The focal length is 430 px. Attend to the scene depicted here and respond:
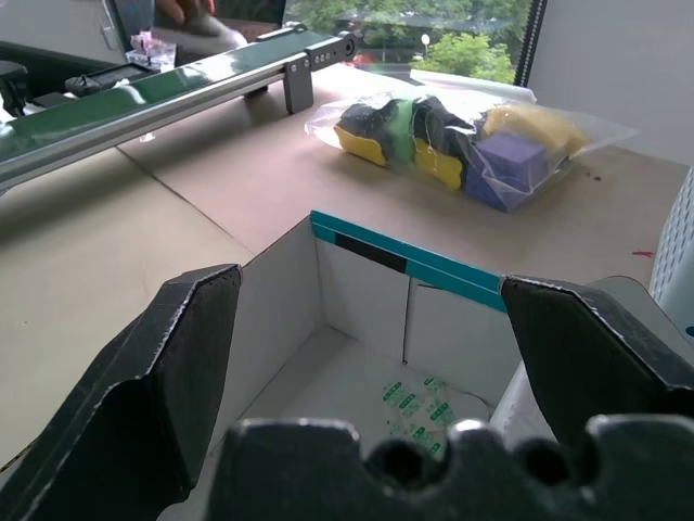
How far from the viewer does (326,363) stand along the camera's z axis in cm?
26.7

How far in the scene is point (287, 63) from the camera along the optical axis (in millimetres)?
536

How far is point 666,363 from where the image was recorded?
2.37 inches

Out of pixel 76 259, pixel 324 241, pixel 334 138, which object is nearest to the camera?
pixel 324 241

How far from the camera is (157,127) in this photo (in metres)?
0.445

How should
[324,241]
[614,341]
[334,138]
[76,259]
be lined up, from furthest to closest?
1. [334,138]
2. [76,259]
3. [324,241]
4. [614,341]

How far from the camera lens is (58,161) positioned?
1.242ft

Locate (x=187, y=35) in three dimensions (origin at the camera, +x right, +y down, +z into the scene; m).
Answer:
(-0.257, -0.365, 0.695)

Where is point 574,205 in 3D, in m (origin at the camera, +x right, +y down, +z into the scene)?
(0.210, -0.049, 0.392)

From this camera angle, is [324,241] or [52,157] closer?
[324,241]

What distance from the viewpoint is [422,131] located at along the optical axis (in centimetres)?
41.9

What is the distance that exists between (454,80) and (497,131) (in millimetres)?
163

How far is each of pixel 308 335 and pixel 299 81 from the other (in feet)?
1.297

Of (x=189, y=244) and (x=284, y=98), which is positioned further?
(x=284, y=98)

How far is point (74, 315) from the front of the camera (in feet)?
0.959

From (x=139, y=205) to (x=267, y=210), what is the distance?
125mm

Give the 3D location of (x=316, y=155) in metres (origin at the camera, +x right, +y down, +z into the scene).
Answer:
(-0.032, -0.116, 0.485)

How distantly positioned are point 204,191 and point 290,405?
25.9 cm

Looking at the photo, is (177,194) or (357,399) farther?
(177,194)

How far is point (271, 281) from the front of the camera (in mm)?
228

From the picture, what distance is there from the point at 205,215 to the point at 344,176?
146mm

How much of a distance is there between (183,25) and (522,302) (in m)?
0.776

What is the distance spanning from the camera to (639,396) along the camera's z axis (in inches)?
2.36
